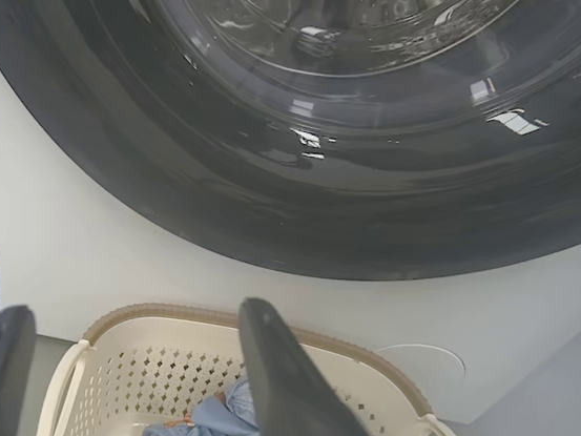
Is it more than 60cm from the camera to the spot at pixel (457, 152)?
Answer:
no
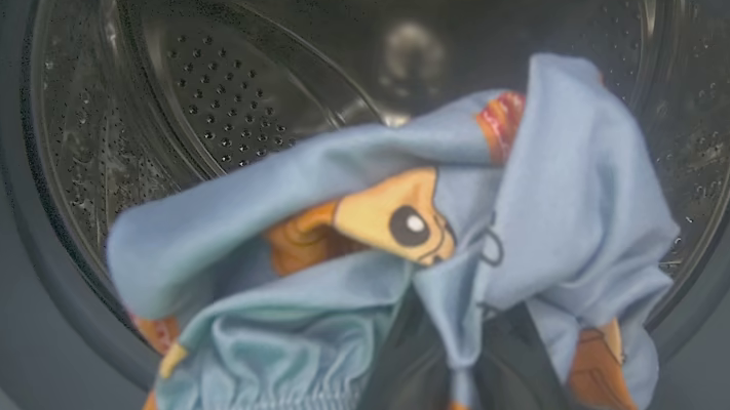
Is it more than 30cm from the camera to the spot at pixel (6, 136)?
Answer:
no
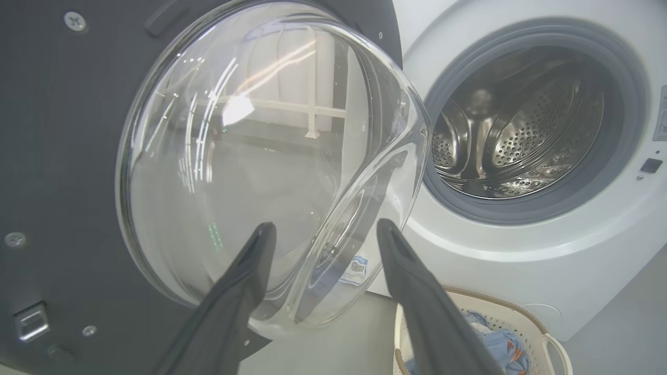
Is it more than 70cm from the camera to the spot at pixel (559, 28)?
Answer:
no
